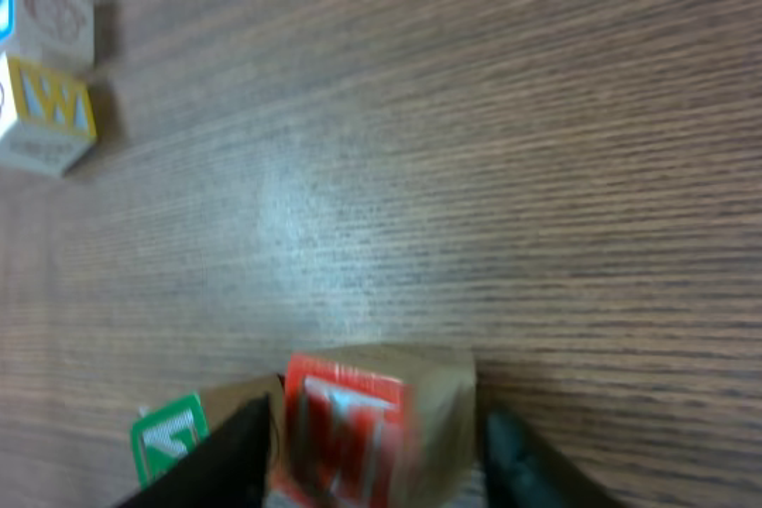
### What about the pale cube located at <28, 100>, within 300 millimeters of the jaw tips?
yes

